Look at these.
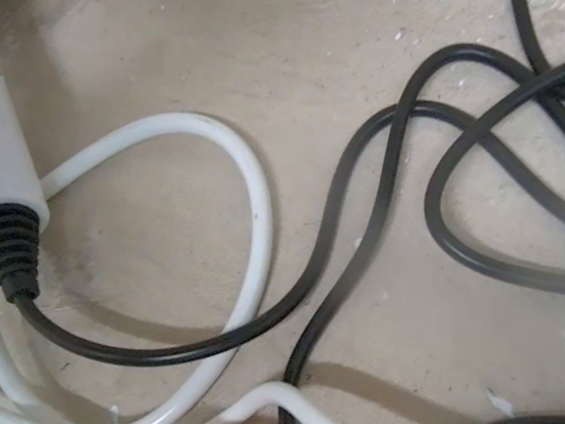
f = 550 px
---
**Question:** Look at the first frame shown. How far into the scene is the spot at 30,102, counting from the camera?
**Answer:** 27.2 cm

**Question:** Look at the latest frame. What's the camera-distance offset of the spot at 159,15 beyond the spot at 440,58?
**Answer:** 6.8 cm

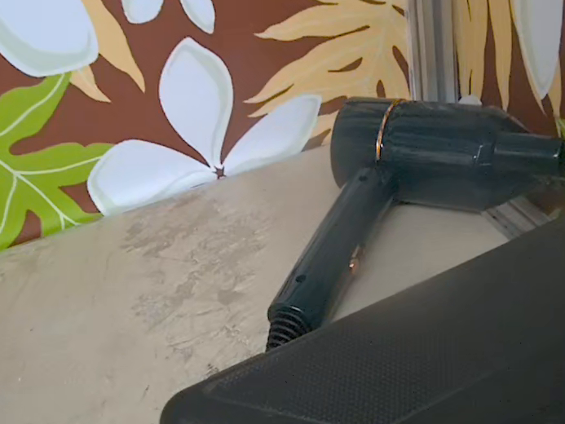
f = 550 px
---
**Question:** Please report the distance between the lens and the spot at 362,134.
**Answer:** 38.9 cm

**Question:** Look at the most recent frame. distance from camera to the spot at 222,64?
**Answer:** 52.7 cm

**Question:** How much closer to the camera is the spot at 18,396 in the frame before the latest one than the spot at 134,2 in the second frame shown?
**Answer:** 29.3 cm

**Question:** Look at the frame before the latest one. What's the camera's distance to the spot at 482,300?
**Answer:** 16.3 cm

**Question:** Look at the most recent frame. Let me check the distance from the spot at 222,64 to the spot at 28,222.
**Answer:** 22.4 cm

